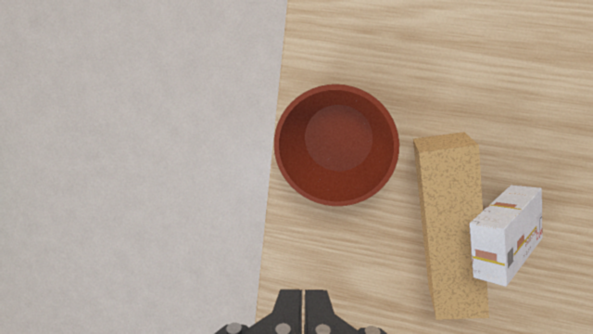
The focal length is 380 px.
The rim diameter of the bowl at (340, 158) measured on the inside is 8.6 cm.
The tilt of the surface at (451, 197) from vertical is 90 degrees.
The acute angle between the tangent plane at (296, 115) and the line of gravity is 24 degrees.
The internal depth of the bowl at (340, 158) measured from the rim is 3.2 cm.
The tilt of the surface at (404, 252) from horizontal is 0 degrees.
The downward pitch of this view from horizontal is 70 degrees.
